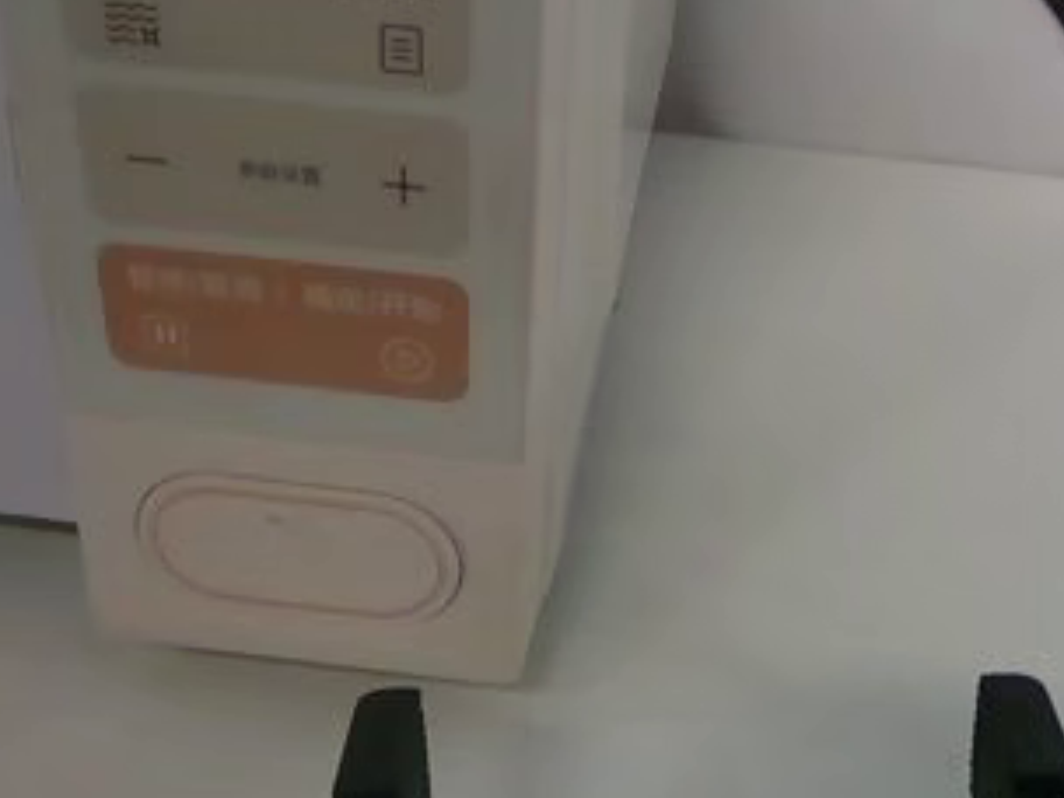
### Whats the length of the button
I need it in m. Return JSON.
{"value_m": 0.056}

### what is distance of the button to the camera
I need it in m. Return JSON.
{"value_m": 0.240}

